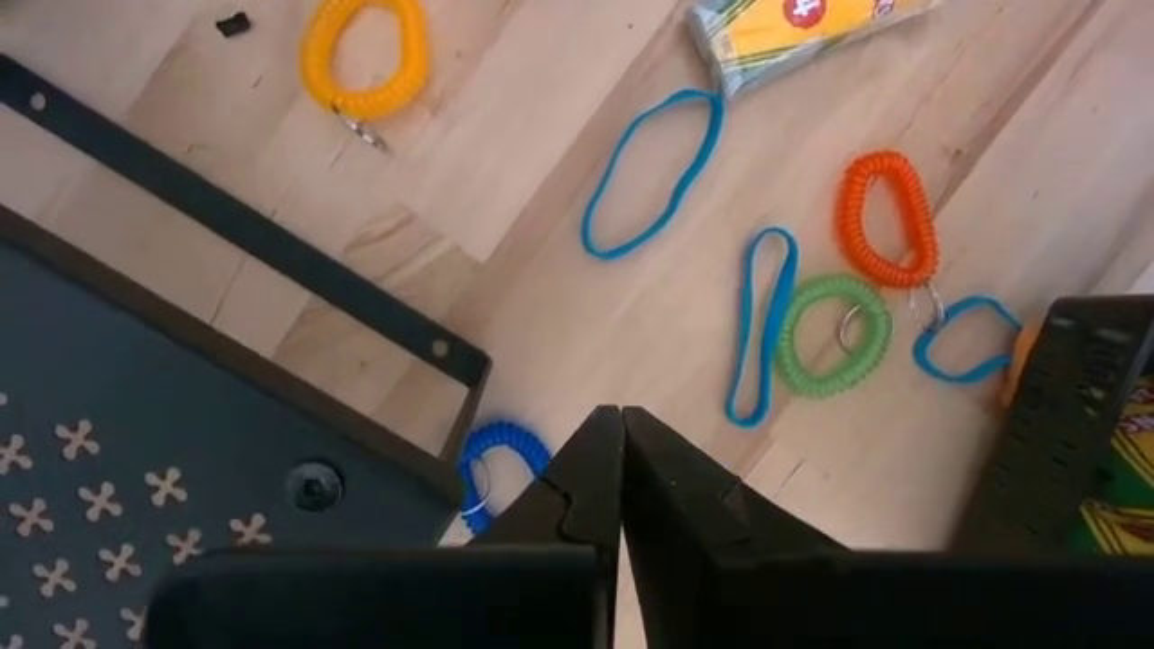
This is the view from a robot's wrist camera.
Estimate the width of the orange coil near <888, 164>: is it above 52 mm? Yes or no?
No
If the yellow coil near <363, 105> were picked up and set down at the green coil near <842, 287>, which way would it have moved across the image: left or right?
Right
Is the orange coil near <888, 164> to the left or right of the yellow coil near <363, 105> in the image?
Right
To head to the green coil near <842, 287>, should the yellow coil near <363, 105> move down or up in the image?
Down
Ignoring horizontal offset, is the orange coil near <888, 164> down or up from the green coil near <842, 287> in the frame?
Up
